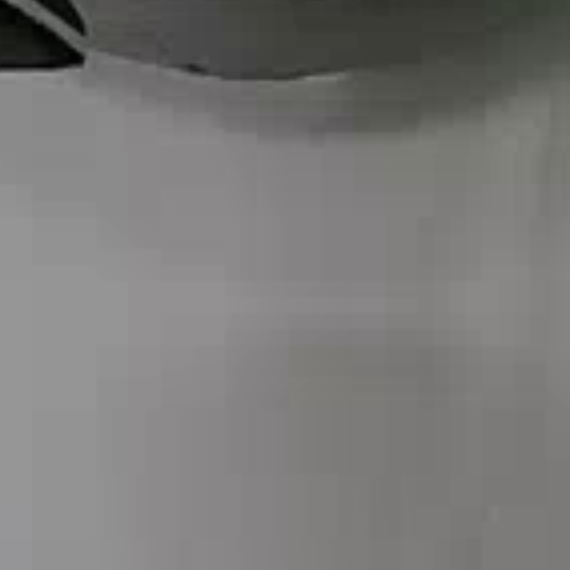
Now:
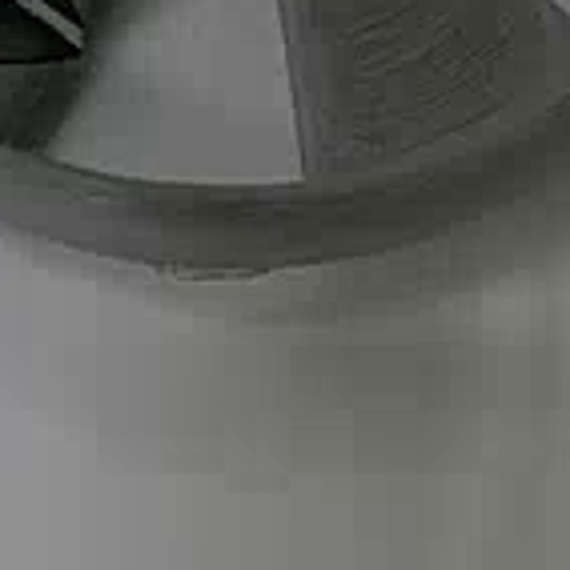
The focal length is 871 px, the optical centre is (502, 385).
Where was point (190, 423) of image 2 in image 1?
[223, 230]
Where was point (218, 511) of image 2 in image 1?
[250, 311]
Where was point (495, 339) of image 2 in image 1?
[503, 156]
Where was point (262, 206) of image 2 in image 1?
out of view
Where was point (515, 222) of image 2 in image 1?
[519, 51]
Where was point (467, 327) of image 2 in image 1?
[477, 145]
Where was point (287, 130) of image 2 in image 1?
out of view
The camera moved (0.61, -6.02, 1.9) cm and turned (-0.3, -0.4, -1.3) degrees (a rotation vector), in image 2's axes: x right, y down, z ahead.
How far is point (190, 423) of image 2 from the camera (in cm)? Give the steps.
Same point in image 1: (223, 230)
Lens distortion: small
Without the rotation = (223, 230) rotated by (0.3, 0.4, 1.3) degrees = (233, 219)
Disparity in y = 219 - 423 = -204 px
Pixels from centre = 219 - 385 = -166 px
Depth = (focal length * move down - pixels from centre * move ahead) / disparity = (871 * (-6.02) - (-166) * 1.9) / (-204) = (-5243.42 - (-315.4)) / (-204) = -4928.02 / (-204) = 24.2 cm
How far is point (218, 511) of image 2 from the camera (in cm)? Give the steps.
Same point in image 1: (250, 311)
Lens distortion: small
Without the rotation = (250, 311) rotated by (0.3, 0.4, 1.3) degrees = (258, 301)
Disparity in y = 301 - 511 = -210 px
Pixels from centre = 301 - 385 = -84 px
Depth = (focal length * move down - pixels from centre * move ahead) / disparity = (871 * (-6.02) - (-84) * 1.9) / (-210) = (-5243.42 - (-159.6)) / (-210) = -5083.82 / (-210) = 24.2 cm
